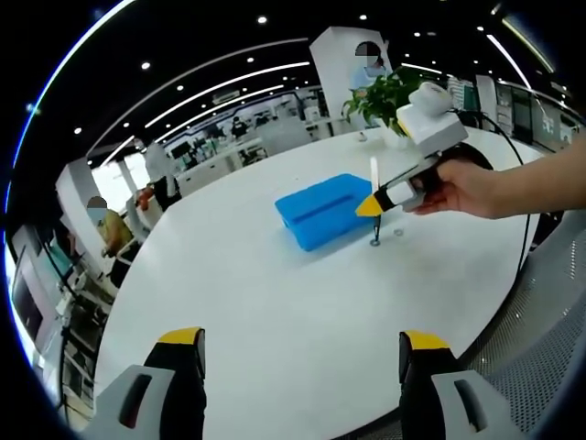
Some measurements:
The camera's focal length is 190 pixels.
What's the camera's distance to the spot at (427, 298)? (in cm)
around 18.3 cm

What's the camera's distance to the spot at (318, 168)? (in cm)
around 62.5 cm

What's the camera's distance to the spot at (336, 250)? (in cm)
around 29.1 cm

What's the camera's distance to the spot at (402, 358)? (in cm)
around 7.9 cm

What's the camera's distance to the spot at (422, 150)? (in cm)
around 16.1 cm

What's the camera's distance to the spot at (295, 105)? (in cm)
around 463.0 cm

